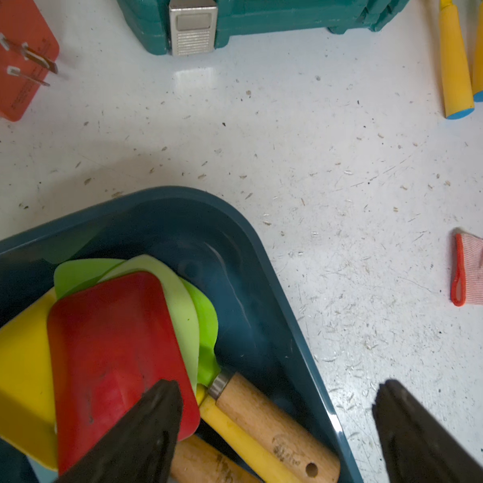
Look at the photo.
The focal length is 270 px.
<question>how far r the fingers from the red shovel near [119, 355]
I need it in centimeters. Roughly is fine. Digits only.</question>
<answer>10</answer>
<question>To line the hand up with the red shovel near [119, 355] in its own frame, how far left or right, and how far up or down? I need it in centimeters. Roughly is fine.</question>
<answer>left: 9; down: 3</answer>
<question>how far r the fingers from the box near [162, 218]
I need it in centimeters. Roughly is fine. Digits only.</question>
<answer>13</answer>
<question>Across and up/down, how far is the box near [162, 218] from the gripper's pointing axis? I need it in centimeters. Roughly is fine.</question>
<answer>left: 8; up: 2</answer>
